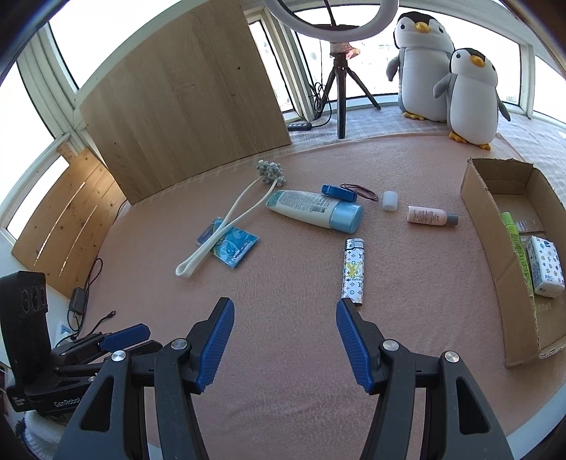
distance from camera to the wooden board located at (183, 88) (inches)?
14.1
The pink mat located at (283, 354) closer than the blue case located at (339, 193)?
yes
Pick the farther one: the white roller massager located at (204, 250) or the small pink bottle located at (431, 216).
white roller massager
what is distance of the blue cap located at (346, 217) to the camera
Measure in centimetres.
25.3
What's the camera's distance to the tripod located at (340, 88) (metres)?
0.359
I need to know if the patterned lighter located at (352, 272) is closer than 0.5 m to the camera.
yes
